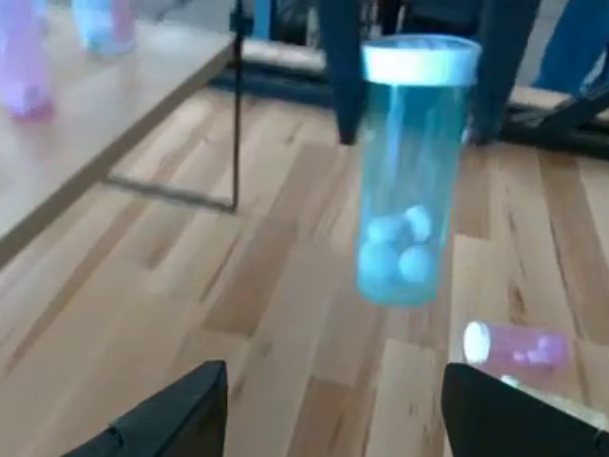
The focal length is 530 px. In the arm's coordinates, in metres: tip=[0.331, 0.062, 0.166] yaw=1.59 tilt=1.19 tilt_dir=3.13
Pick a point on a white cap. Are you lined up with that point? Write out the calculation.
White cap: pixel (408, 59)
Going straight down, the gripper lands: below the picture
Offset right in the picture ~ 0.013 m
Offset up in the picture ~ 0.065 m
Picture right, in the arm's axes = (cos(yaw), sin(yaw)) = (cos(1.59), sin(1.59)) = (-0.019, 1.000)
Picture up, in the arm's axes = (-sin(yaw), cos(yaw)) = (-1.000, -0.019)
Move = offset right * picture right + offset up * picture up = 0.013 * (-0.019, 1.000) + 0.065 * (-1.000, -0.019) = (-0.065, 0.012) m
Goal = tip + move = (0.331, 0.062) + (-0.065, 0.012) = (0.266, 0.074) m
Length of the move = sqrt((-0.065)**2 + 0.012**2) = 0.066 m
Lined up (within 0.02 m)? 0.066 >= 0.02, so no
